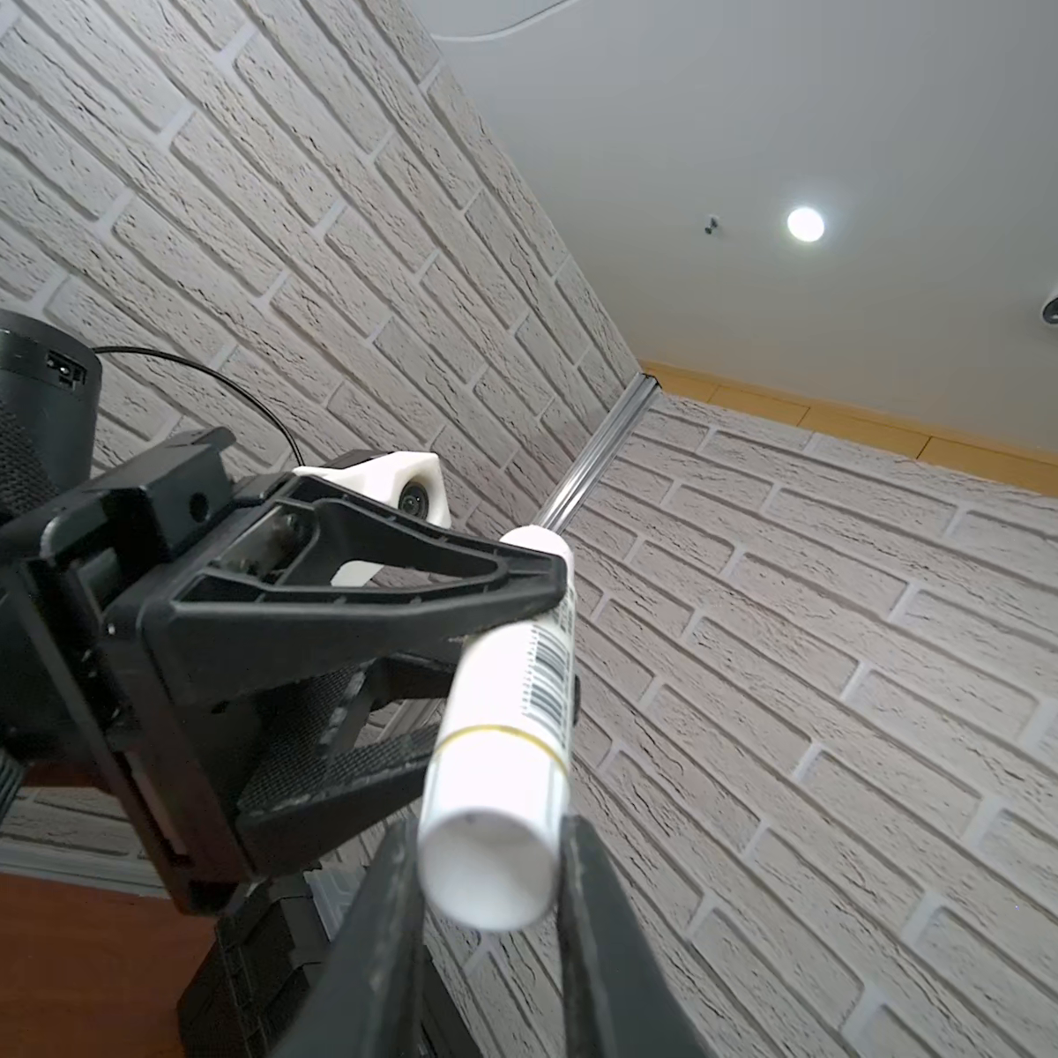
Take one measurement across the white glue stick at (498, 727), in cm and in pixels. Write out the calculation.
True size: about 2.2 cm
Edges: (442, 720), (571, 736)
Apparent size = sqrt((571 - 442)^2 + (736 - 720)^2) = 130 px
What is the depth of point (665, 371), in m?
0.98
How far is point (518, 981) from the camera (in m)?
0.69
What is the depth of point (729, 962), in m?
0.57
